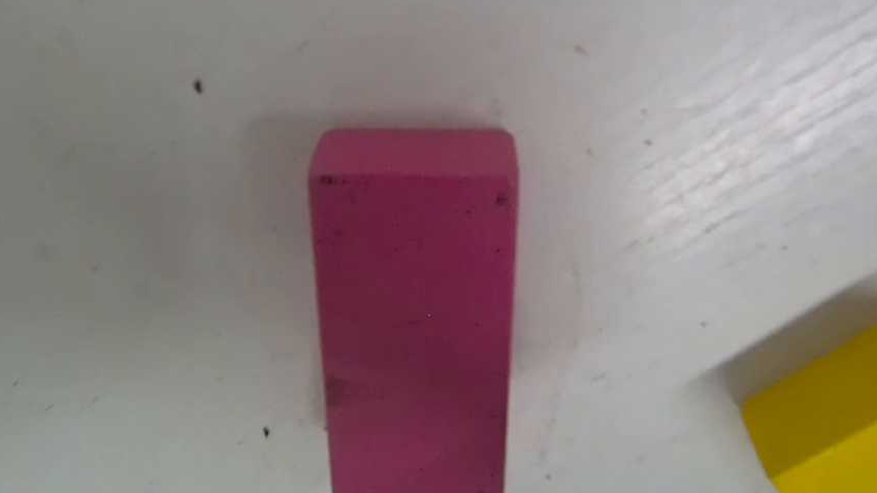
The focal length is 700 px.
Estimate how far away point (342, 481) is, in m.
0.114
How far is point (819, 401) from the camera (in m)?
0.107
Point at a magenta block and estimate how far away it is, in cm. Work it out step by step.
Location: (409, 328)
Edges: (319, 327), (512, 327)
Size in pixels = 512 - 319 = 193 px
True size: about 2.8 cm
Depth = focal length * true size / size in pixels = 700 * 2.8 / 193 = 10.2 cm
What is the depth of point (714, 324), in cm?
11.2
